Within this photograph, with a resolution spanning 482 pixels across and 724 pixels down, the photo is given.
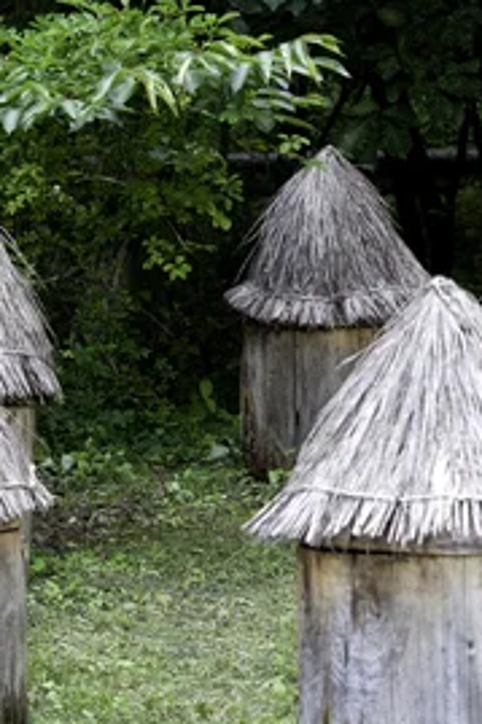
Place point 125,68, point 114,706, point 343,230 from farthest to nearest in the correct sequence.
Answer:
point 343,230 → point 125,68 → point 114,706

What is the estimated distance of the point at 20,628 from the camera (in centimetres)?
793

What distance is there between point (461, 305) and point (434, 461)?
0.54 metres

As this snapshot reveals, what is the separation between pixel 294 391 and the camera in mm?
12431

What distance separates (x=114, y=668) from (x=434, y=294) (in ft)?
8.30

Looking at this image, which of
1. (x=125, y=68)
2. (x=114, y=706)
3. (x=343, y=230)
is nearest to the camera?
(x=114, y=706)

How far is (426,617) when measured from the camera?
6472 mm

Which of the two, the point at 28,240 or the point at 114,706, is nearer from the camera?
the point at 114,706

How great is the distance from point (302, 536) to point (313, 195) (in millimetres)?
5984

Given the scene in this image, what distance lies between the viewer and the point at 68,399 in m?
13.5

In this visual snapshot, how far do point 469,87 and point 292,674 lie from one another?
5487 mm

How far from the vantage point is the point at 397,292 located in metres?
12.2

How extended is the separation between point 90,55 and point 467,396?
4.03 meters

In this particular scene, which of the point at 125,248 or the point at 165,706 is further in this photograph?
the point at 125,248

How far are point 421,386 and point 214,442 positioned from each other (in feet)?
22.1

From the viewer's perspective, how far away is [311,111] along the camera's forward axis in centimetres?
1567

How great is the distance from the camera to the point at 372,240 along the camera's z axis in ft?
40.3

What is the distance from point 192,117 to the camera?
1079 centimetres

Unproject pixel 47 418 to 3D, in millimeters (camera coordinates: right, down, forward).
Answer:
(-1016, 295, 13037)

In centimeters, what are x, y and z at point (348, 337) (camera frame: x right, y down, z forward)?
(53, -12, 1228)

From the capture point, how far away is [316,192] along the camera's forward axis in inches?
488

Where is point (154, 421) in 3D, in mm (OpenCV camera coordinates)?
(-477, 327, 13750)

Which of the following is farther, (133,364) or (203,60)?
(133,364)
